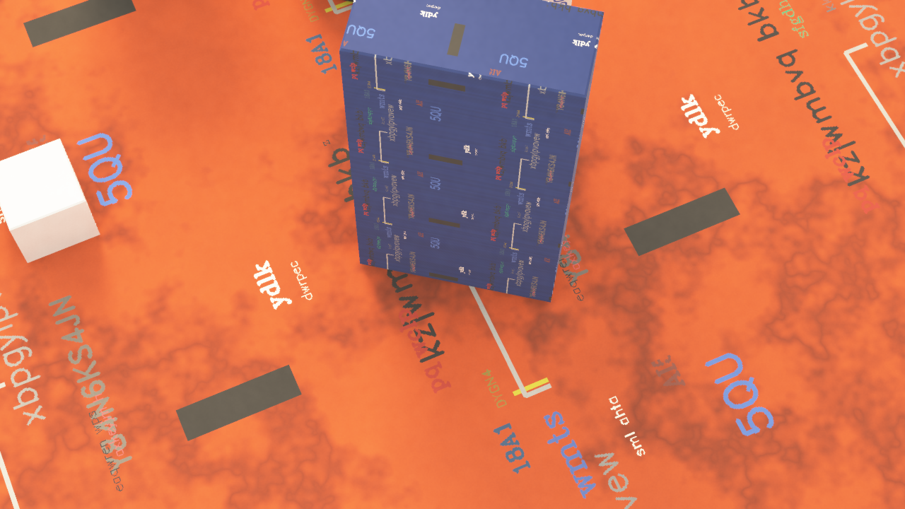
Q1. How far is the cube seen at (44, 201) from me, looking through this camera?
A1. 70.6cm

Q2. Of the two, the spot at pixel (501, 282) and the spot at pixel (539, 69), which one is farther back?
A2. The spot at pixel (501, 282)

Q3. Need depth of the box seen at (466, 135) from the camera.
A3. 60.3cm

Q4. I need the actual distance from the box seen at (466, 135) to the cube seen at (44, 201), not the on-screen one.
A4. 21.7cm

Q5. Report the depth value at the spot at pixel (357, 213).
A5. 68.6cm

